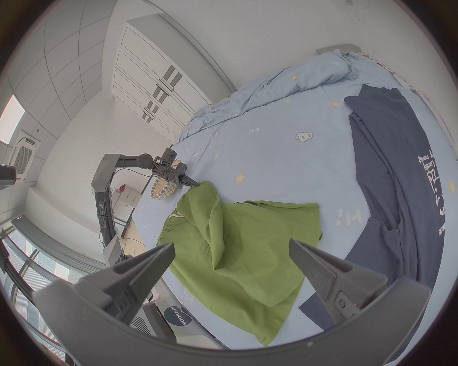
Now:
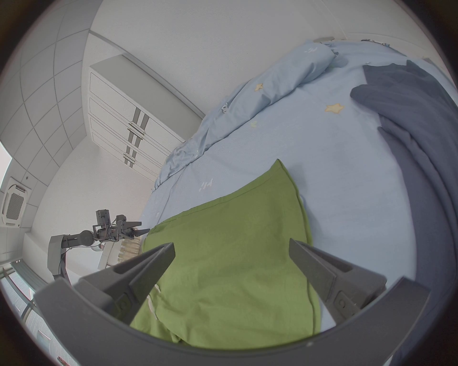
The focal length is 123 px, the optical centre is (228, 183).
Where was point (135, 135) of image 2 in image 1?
[162, 91]
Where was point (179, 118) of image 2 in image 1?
[208, 81]
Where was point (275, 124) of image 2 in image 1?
[302, 104]
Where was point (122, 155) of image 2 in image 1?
[142, 109]
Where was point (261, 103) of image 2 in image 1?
[294, 89]
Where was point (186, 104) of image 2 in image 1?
[216, 70]
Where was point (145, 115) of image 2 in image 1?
[178, 73]
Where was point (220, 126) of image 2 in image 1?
[261, 97]
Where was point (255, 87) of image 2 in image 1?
[292, 77]
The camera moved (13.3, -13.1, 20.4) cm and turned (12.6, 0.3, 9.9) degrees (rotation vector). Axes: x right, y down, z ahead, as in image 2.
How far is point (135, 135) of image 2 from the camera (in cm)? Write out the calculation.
In image 1: (162, 91)
Lens distortion: too large to triangulate
Depth ~ 128.1 cm
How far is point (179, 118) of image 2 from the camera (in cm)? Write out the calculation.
In image 1: (208, 81)
Lens distortion: too large to triangulate
Depth ~ 125.2 cm
